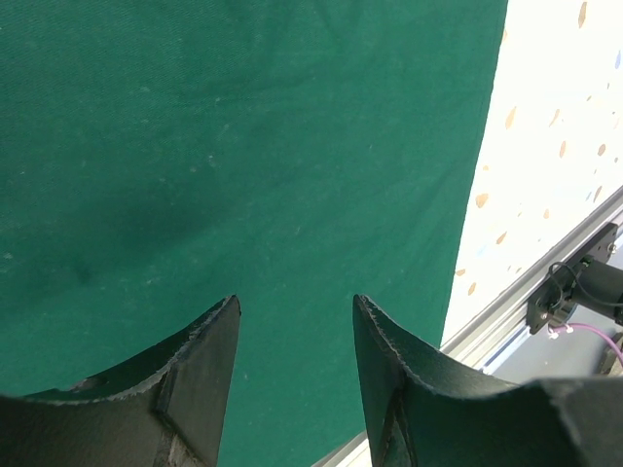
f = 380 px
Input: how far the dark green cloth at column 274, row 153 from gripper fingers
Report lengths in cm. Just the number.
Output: 8.0
